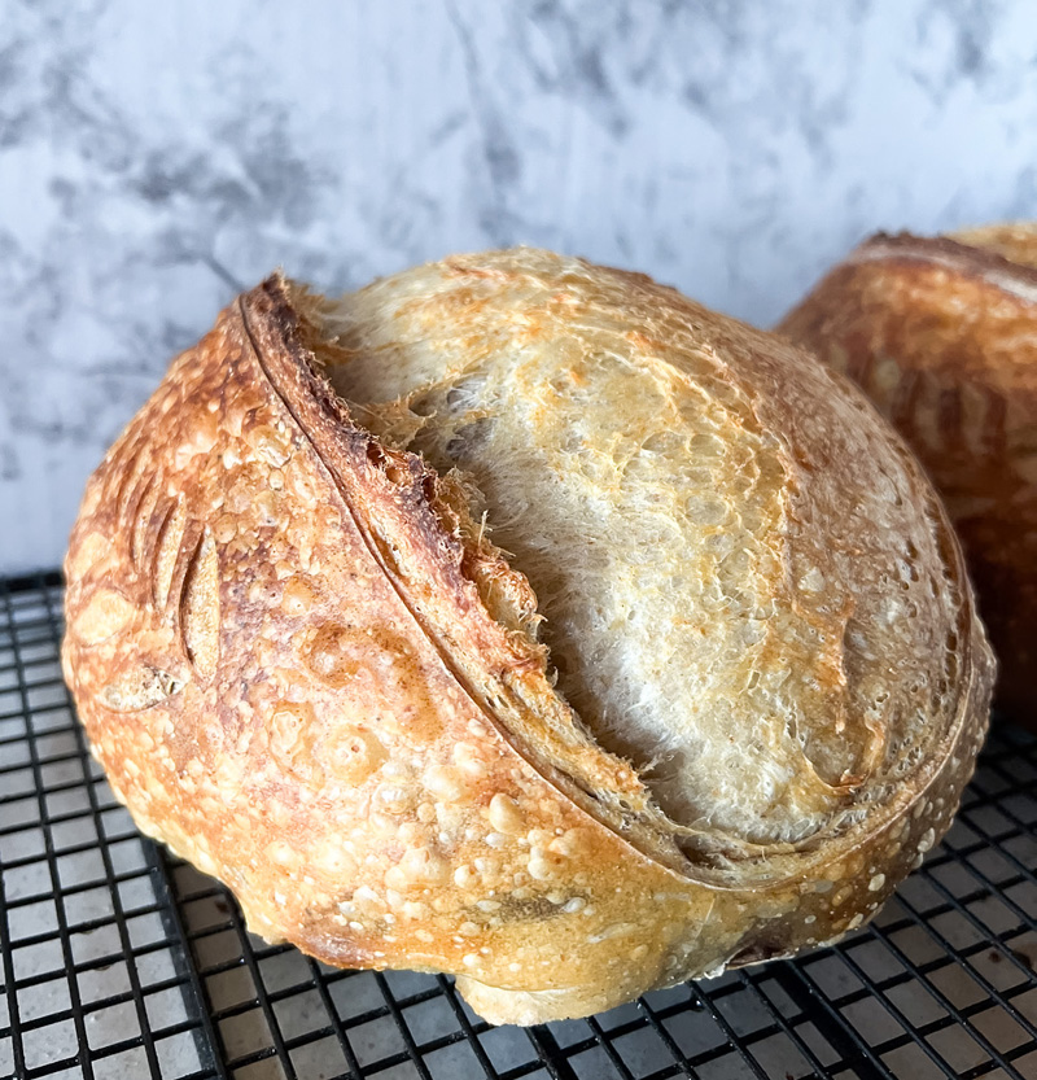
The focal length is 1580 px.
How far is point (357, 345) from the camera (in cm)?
39.7
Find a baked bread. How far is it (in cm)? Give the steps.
Pixel: (550, 670)
Edges: (70, 547), (984, 722)
Size in the image = sqrt((984 - 70)^2 + (722 - 547)^2) = 931 px
Physical size: about 21.0 cm
Depth = focal length * physical size / size in the image = 1580 * 21.0 / 931 = 35.6 cm
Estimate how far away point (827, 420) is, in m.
0.39
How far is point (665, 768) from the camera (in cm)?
34.7
